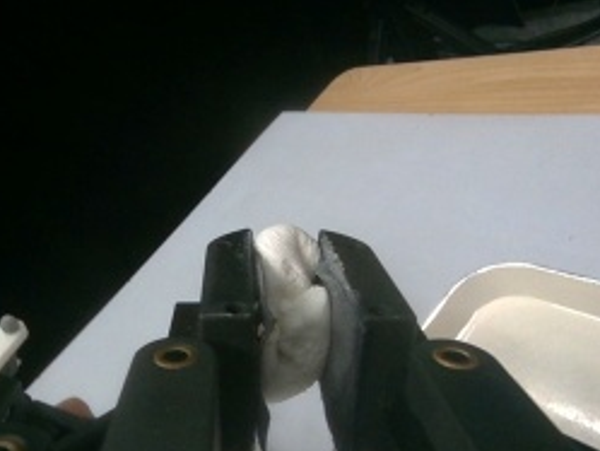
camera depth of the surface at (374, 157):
44.1 centimetres
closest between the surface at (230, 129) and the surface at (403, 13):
The surface at (230, 129)
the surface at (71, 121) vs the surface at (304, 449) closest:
The surface at (304, 449)
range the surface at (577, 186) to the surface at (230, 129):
100.0 centimetres
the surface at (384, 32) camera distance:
147.7 centimetres
